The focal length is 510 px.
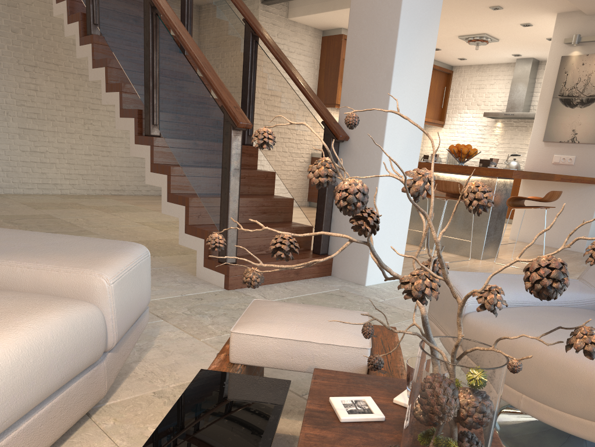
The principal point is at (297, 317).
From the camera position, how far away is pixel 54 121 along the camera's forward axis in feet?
24.0

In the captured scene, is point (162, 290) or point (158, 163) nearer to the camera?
point (162, 290)

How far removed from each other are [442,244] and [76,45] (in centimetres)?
403

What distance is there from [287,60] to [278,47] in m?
0.17

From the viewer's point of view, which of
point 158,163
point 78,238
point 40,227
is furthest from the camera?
point 40,227

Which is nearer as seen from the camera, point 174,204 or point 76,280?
point 76,280

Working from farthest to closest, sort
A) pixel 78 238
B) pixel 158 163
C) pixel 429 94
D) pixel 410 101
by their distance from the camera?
pixel 429 94 → pixel 158 163 → pixel 410 101 → pixel 78 238

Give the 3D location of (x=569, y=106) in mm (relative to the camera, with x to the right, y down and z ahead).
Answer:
(3388, -2631, 6318)

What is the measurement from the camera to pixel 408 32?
332 cm

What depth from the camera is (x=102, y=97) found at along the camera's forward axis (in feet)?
13.9

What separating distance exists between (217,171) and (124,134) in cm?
557

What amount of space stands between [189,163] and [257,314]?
2.31 meters

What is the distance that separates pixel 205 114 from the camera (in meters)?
3.30

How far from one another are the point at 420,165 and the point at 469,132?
582 centimetres

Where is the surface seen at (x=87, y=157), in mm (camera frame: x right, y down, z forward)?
(-3217, -2456, 7758)

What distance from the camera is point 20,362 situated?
1.20 m

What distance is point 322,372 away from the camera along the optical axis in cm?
126

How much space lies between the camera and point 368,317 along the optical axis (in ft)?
5.54

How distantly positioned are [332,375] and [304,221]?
19.8ft

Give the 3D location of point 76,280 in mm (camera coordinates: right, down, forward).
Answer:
(-707, -121, 1620)

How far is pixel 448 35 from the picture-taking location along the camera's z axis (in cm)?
783

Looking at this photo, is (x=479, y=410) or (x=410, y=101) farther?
(x=410, y=101)

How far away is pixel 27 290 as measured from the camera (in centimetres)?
164
